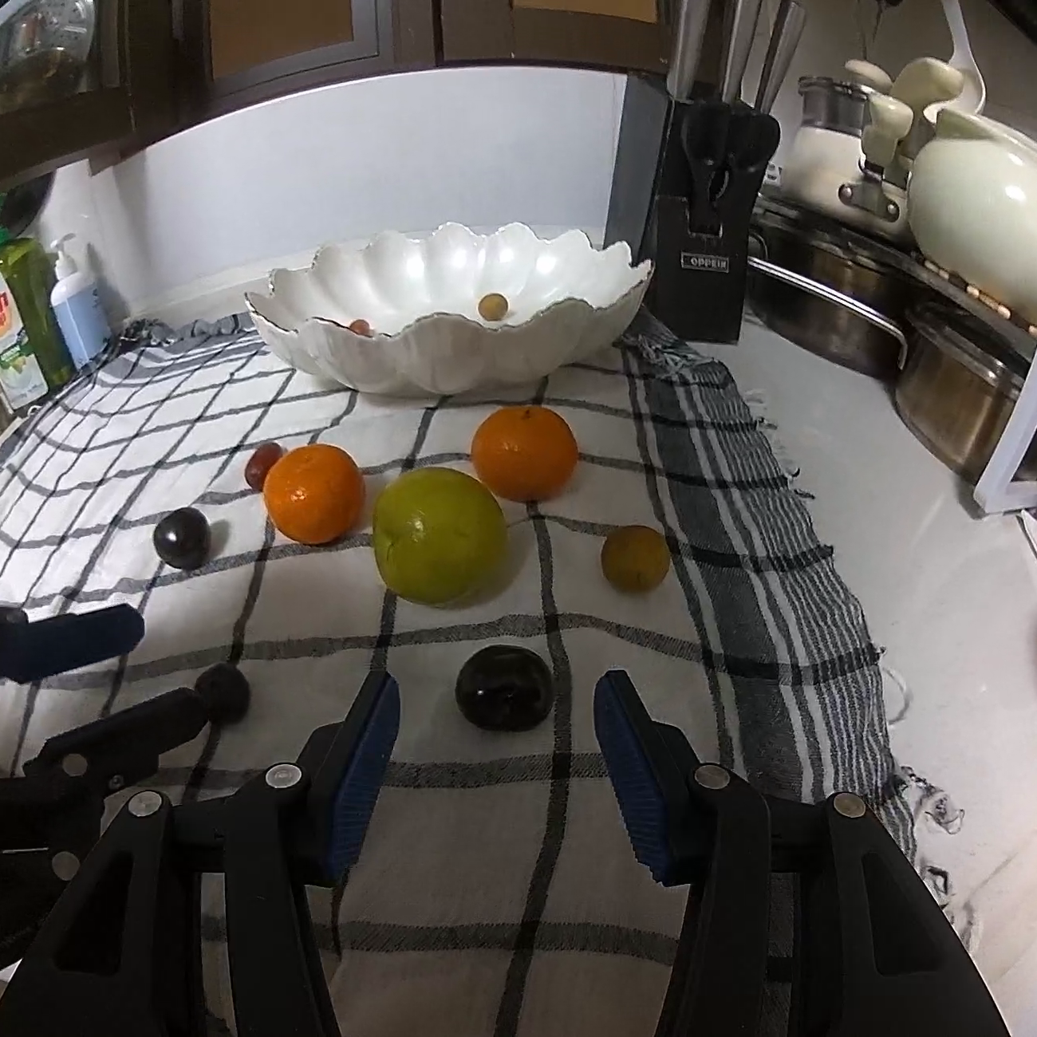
Q1. Would the knife block at <710, 232> lead if the knife block at <710, 232> and the green apple got reeled in toward the camera together?
[A] no
[B] yes
A1. A

Q2. If a laser pointer held at the knife block at <710, 232> put its dot on the dark plum, in which direction across the image was it shining, left or right?
[A] right
[B] left
A2. B

Q3. The arm must reach the green apple, starting from the small brown fruit at <634, 558>; which direction across the image is that, right or left?
[A] right
[B] left
A3. B

Q4. One statement says the knife block at <710, 232> is right of the image centre; another says it is left. Which should be rejected, the first or the second?
[A] the first
[B] the second
A4. B

Q5. In a Ken Burns effect going from the small brown fruit at <634, 558> to the green apple, does the view drift left or right?
[A] right
[B] left
A5. B

